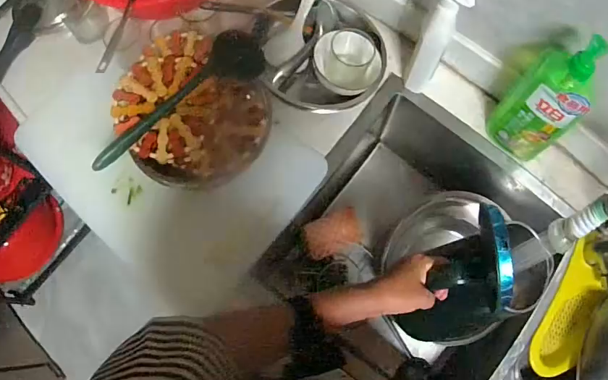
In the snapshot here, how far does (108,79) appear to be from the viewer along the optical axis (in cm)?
70.4

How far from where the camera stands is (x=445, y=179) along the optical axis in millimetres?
817

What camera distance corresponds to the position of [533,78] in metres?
0.568

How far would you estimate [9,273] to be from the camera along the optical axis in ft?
3.781

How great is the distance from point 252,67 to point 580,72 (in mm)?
455

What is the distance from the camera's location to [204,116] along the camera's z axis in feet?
2.036

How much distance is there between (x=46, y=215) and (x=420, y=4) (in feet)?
3.873

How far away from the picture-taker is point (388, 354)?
799 mm

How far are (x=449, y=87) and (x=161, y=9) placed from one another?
520mm

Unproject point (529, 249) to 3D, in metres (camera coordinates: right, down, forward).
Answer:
(0.302, 0.092, 0.539)

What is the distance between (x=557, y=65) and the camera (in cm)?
53.4

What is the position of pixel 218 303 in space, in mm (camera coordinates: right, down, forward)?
(-116, 167, 618)

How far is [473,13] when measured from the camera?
1.934 ft

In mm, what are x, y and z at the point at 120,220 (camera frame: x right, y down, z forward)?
(-278, 55, 645)

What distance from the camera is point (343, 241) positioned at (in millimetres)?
799
